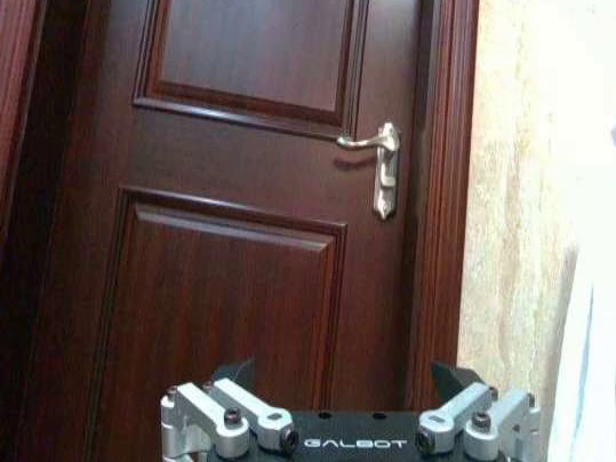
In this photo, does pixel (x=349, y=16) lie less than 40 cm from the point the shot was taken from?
No
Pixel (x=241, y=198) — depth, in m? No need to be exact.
0.72 m
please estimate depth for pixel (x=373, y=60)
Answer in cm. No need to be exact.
75 cm
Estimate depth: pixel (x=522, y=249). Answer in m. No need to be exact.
0.61 m
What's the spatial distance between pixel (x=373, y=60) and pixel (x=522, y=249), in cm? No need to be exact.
39 cm
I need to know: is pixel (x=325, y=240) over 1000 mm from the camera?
No
